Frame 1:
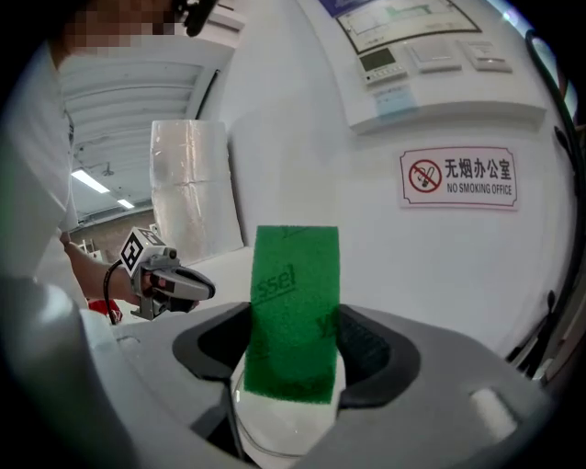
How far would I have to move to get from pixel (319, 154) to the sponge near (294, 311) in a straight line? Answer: 39.0 centimetres
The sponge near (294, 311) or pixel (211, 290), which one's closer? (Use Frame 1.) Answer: The sponge near (294, 311)
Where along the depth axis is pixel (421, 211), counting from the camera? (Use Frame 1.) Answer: 22.0 centimetres
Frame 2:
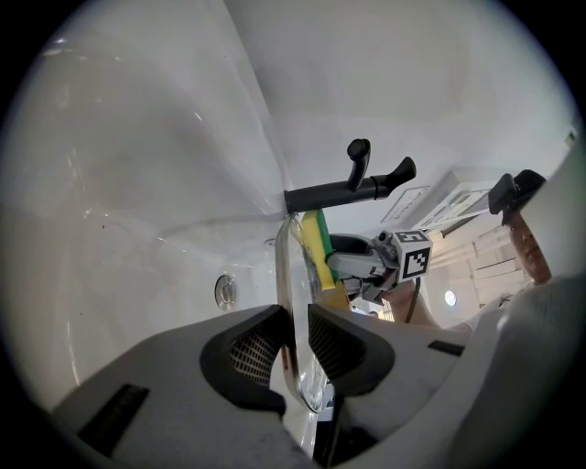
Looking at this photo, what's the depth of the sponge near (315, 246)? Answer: 21.2 centimetres
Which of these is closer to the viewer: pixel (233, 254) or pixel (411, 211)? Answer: Pixel (233, 254)
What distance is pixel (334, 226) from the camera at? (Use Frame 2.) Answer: 55.2 centimetres
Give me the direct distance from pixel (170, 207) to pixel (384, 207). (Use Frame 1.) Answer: 75.0 centimetres
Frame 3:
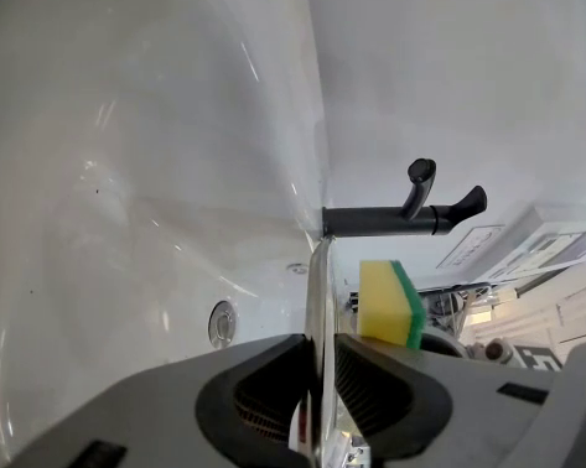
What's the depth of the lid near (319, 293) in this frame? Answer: 12.0 centimetres
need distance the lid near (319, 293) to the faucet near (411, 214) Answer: 16.1 centimetres
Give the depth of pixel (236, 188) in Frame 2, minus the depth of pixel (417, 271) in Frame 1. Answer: -14.1 centimetres
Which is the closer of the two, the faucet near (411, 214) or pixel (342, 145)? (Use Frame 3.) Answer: The faucet near (411, 214)
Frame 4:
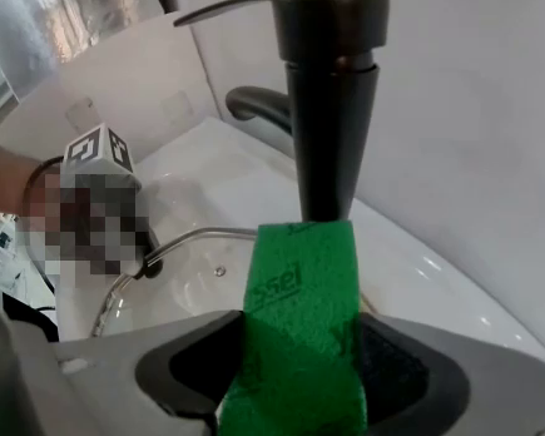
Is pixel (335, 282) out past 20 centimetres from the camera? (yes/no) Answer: No
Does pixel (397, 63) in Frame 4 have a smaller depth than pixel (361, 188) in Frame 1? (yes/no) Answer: Yes
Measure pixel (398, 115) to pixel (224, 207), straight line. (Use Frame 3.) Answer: 22.5 centimetres
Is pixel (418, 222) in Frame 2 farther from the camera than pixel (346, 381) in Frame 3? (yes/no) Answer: Yes
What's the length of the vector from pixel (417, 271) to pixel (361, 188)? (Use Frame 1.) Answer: 23.1 centimetres
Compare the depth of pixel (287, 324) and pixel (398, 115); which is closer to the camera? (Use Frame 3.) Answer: Pixel (398, 115)
